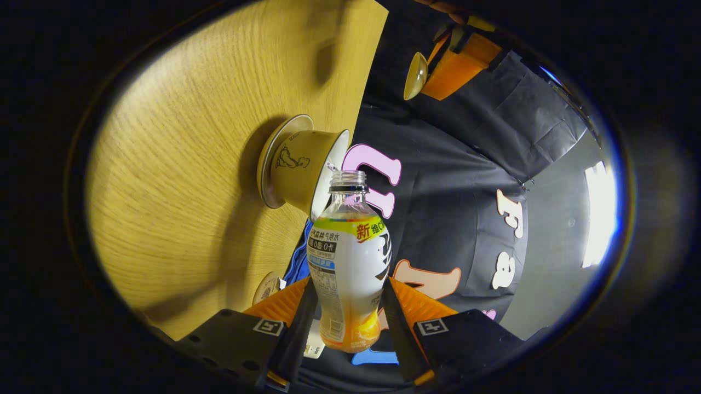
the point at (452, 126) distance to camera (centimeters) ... 78.0
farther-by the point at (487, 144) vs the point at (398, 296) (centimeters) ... 69.2
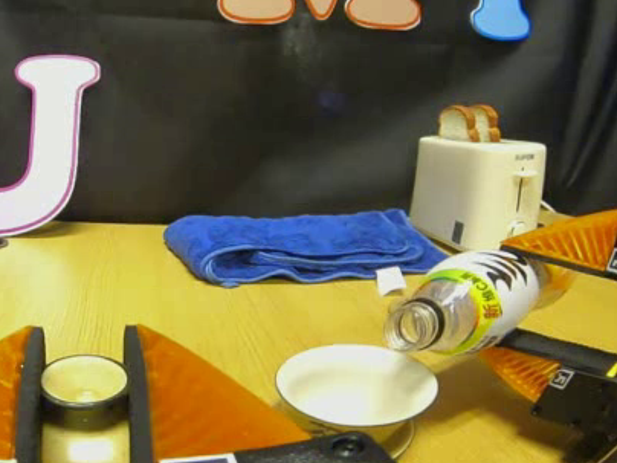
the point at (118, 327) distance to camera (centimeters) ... 37.5
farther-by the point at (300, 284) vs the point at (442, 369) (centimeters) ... 17.5
